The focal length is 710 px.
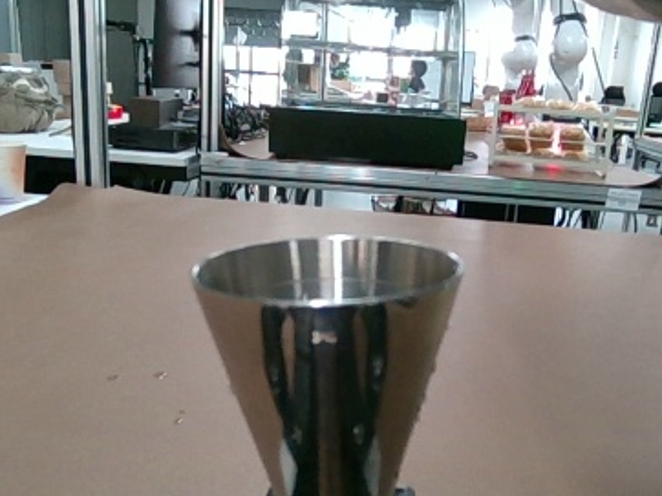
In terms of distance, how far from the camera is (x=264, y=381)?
111 mm

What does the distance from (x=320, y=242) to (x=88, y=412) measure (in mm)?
346

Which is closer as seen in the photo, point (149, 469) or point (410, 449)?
point (149, 469)

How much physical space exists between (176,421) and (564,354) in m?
0.322

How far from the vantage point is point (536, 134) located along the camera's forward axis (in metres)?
1.932

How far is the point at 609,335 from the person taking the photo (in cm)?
62.3

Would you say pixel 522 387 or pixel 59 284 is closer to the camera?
pixel 522 387

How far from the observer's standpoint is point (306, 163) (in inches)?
67.46

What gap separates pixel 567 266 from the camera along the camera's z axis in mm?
865

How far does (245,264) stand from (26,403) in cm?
36.9

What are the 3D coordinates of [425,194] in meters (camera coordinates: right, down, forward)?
(0.228, -0.126, 1.705)

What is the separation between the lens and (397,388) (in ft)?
0.367

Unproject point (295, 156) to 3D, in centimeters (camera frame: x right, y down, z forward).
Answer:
(-8.5, -22.3, 176.9)

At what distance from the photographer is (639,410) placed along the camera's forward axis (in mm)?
476

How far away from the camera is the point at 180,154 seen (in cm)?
179.6

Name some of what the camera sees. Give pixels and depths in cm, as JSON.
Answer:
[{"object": "metal jigger", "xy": [324, 387], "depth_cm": 10.8}]

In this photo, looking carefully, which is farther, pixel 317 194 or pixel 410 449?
pixel 317 194
